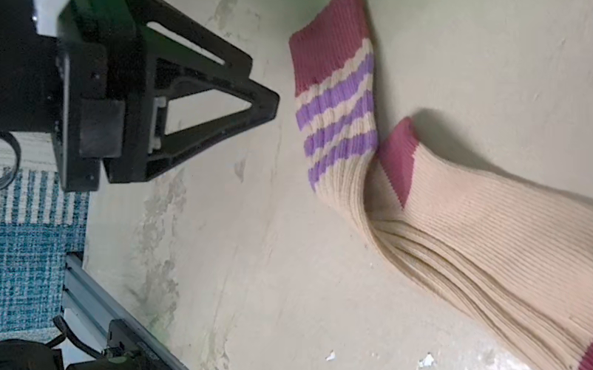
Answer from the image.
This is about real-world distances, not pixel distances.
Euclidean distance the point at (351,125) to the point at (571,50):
143 mm
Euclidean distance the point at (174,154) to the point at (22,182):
572 mm
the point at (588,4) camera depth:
195 mm
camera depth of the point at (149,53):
243 mm
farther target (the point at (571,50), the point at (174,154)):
the point at (174,154)
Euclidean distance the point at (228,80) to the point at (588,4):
177 mm
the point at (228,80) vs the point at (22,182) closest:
the point at (228,80)
